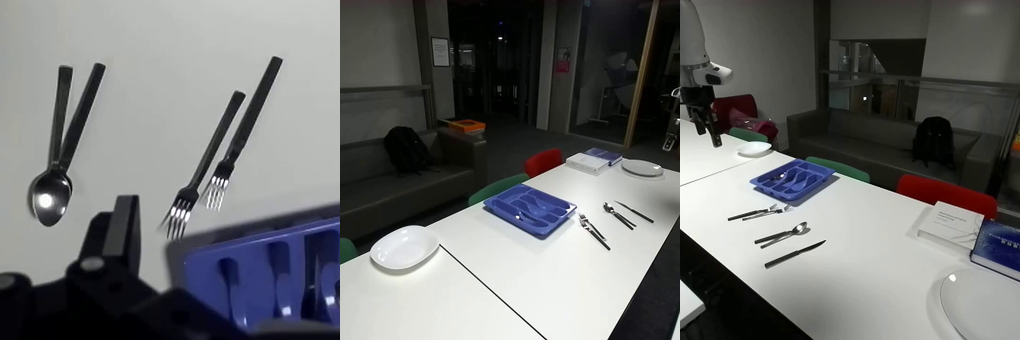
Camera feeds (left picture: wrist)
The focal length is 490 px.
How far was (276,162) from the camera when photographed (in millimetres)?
610

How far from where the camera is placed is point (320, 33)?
540 millimetres

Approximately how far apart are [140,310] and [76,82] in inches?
17.85

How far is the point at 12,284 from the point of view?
108 mm

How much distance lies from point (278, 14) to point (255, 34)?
0.031 meters

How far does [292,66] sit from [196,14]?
128 millimetres

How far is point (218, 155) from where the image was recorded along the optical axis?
59.3cm

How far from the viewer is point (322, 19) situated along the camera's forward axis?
0.533m

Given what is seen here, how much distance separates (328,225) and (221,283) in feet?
0.535

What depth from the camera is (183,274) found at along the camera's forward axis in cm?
66.7

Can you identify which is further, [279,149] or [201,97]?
[279,149]

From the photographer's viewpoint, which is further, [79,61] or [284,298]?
[284,298]

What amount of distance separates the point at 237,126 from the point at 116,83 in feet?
0.495

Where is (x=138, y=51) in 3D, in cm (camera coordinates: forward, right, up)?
(51.6, -3.2, 12.5)

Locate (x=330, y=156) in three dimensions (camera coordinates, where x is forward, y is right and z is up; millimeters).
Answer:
(619, 203, 17)

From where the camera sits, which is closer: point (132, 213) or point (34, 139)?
point (132, 213)

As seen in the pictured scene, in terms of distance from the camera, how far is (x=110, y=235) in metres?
0.130

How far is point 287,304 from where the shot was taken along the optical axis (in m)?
0.715

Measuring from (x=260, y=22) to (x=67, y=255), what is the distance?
360 millimetres

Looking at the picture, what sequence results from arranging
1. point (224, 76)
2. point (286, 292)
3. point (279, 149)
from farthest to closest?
point (286, 292) → point (279, 149) → point (224, 76)

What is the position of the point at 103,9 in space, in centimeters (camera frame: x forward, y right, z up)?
(49.0, -6.6, 16.1)

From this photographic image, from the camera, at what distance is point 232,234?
2.134ft

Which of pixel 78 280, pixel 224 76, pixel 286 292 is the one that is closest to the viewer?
pixel 78 280
